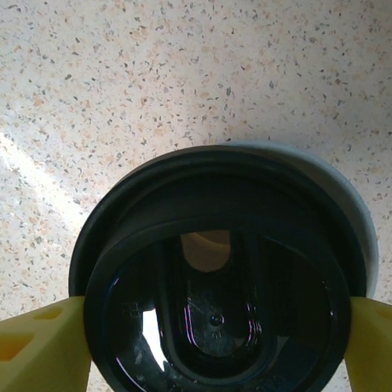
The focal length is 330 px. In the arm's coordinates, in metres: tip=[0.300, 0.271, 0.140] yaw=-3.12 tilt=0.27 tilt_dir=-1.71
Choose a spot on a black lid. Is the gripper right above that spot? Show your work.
Black lid: pixel (216, 273)
Spot straight below the gripper: (217, 314)
Offset right in the image ~ 0.000 m
Offset up in the image ~ 0.014 m
Image right, in the arm's axes = (cos(yaw), sin(yaw)) = (cos(-3.12), sin(-3.12)) = (-1.000, -0.022)
Image up, in the arm's axes = (-sin(yaw), cos(yaw)) = (0.022, -1.000)
Move = offset right * image right + offset up * image up = 0.000 * (-1.000, -0.022) + 0.014 * (0.022, -1.000) = (0.000, -0.014) m
Goal = tip + move = (0.300, 0.271) + (0.000, -0.014) = (0.300, 0.257) m
Length of the move = sqrt(0.000**2 + (-0.014)**2) = 0.014 m
Lined up (within 0.02 m)? 0.014 < 0.02, so yes
